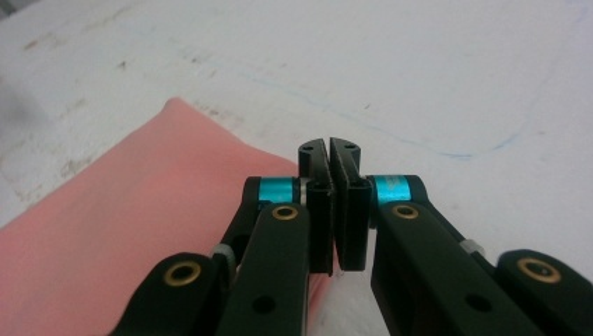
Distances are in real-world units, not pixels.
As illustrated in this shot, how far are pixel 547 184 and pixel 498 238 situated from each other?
0.037 meters

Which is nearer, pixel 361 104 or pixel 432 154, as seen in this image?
pixel 432 154

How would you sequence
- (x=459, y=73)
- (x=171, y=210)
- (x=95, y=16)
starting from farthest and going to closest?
(x=95, y=16) > (x=459, y=73) > (x=171, y=210)

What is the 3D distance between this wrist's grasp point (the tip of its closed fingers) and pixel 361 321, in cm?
5.5

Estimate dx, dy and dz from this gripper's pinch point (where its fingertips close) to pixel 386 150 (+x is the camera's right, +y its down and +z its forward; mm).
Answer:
(39, -16, 49)

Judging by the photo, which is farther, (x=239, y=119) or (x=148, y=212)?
(x=239, y=119)

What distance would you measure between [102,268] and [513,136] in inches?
8.37

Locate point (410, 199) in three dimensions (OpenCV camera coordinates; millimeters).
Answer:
(31, 9, 83)

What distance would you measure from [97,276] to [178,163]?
0.232 feet

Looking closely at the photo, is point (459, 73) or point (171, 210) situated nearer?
point (171, 210)

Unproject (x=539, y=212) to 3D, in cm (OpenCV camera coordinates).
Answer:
(10.3, 1.9, 12.7)

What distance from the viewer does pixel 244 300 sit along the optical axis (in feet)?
0.163

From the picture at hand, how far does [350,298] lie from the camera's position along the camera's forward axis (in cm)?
12.2

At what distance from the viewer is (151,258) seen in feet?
0.468

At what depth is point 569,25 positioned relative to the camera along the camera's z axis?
19.1cm

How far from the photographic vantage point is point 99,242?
6.09 inches

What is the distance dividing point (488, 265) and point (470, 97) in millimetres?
139

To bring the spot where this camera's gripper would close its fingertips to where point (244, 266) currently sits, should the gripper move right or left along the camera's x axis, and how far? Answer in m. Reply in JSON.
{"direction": "left", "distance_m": 0.019}

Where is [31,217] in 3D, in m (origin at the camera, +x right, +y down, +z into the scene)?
(-0.156, 0.030, 0.178)

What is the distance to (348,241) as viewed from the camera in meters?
0.086

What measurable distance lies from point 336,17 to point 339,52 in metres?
0.049

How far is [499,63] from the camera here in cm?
18.3

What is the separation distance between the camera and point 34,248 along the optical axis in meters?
0.162

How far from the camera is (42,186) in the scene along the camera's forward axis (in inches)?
7.70

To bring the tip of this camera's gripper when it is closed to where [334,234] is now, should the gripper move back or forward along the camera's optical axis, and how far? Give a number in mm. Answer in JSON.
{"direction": "back", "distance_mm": 19}

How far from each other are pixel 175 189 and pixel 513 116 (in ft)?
0.611

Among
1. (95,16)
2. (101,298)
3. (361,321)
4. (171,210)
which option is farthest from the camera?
(95,16)
